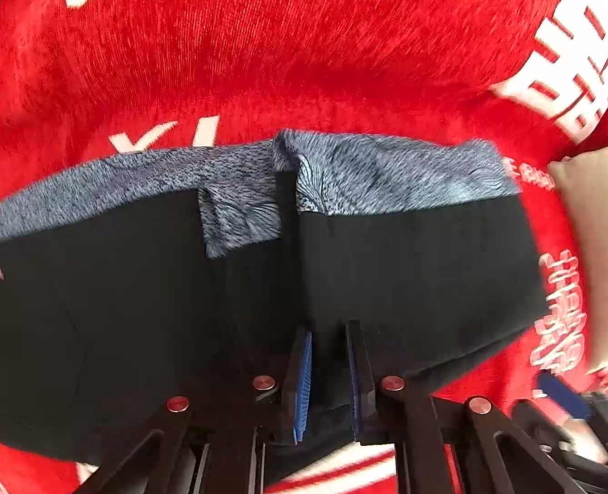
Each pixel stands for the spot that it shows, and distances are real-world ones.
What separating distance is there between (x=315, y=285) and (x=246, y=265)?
44 millimetres

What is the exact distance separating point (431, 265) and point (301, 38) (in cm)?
16.1

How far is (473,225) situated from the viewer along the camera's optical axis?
0.155 meters

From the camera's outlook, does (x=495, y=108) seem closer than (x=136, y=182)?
No

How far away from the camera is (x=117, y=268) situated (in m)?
0.146

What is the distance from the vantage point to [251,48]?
148 mm

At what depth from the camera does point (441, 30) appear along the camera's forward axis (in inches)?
5.25

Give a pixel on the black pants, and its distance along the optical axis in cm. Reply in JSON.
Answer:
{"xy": [418, 265], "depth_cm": 14.1}

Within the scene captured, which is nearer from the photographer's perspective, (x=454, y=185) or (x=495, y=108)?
(x=454, y=185)

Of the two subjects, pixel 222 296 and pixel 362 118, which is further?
pixel 362 118

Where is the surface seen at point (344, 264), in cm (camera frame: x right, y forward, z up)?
(1.9, 13.0, -0.8)

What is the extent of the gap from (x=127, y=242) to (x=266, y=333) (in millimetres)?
103

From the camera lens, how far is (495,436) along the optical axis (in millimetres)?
45

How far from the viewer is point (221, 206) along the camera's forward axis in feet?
0.503

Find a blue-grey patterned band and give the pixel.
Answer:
(396, 174)

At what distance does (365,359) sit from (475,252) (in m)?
0.115

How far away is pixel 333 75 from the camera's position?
18.0 centimetres

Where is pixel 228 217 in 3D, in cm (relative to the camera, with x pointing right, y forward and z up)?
(-4.2, 15.2, 1.6)

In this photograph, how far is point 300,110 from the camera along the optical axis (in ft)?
0.644
